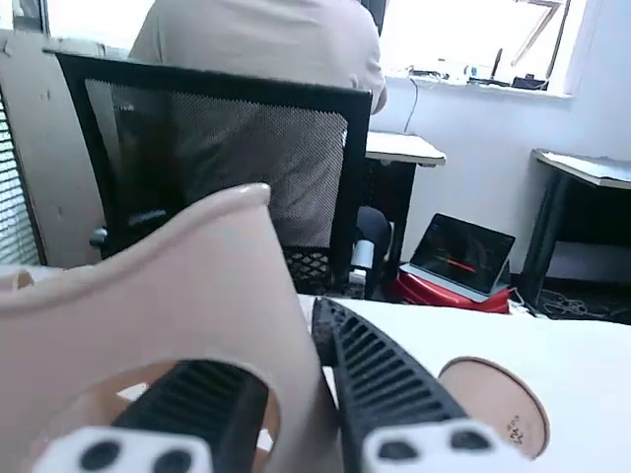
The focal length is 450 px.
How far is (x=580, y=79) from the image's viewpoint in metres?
1.491

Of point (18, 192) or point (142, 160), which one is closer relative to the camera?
point (142, 160)

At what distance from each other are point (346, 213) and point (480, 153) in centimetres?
110.0

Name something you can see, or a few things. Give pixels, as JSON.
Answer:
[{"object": "black mesh office chair", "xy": [213, 128]}]

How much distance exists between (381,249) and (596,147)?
3.342ft

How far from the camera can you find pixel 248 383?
0.125 metres

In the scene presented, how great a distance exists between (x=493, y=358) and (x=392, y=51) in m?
1.469

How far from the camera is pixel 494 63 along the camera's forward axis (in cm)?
161.0

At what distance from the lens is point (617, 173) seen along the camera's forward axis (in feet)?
4.394

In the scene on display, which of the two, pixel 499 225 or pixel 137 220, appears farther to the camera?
pixel 499 225

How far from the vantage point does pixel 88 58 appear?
24.59 inches

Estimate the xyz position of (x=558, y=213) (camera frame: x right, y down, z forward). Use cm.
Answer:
(85.7, -5.9, 155.1)

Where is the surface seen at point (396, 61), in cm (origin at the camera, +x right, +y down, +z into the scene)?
(31.7, -61.8, 164.2)

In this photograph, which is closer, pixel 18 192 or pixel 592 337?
pixel 592 337

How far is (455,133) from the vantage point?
1.591 m

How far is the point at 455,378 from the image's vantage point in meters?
0.264

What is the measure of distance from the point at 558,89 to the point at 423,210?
0.616 meters

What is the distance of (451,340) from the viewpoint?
40.2 centimetres
